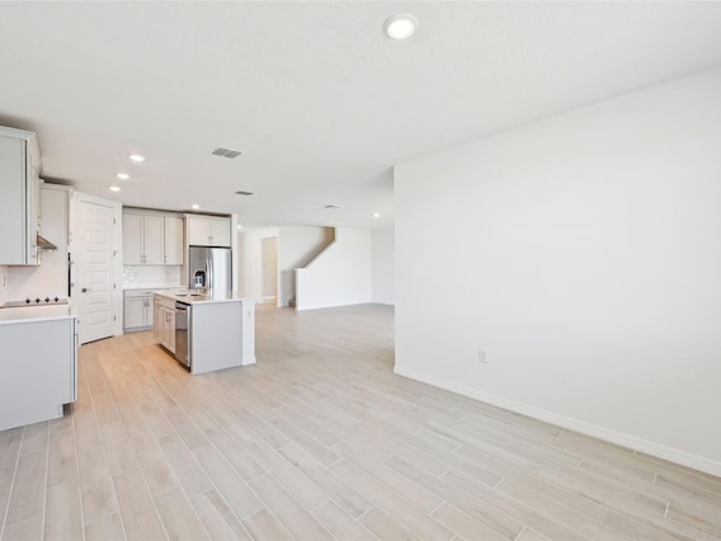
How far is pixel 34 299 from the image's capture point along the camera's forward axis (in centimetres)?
459

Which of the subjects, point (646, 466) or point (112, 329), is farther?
point (112, 329)

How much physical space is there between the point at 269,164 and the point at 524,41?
116 inches

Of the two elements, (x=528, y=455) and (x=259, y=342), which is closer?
(x=528, y=455)

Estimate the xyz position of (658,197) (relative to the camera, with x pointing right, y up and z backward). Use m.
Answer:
(2.05, 0.50, -2.27)

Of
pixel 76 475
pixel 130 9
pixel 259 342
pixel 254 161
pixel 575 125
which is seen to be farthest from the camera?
pixel 259 342

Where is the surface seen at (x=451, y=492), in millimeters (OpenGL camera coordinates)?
(534, -1297, -1950)

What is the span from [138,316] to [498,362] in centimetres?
645

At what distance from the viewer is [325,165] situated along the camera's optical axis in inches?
160

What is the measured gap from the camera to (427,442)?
2.50 meters

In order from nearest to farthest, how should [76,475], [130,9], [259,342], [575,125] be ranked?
[130,9] < [76,475] < [575,125] < [259,342]

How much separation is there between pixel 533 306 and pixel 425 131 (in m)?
1.83

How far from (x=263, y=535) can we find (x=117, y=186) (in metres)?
5.21

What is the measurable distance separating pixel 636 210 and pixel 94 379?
552 centimetres

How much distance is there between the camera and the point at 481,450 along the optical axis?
239 cm

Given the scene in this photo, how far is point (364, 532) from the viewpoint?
5.41 ft

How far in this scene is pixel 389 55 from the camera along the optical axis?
76.0 inches

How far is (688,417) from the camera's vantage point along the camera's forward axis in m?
2.18

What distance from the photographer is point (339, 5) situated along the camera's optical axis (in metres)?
1.57

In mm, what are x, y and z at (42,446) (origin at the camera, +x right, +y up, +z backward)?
(-2324, -1287, -2488)

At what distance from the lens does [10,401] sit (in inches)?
109

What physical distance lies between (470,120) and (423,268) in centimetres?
159

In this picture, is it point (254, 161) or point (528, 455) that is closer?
point (528, 455)
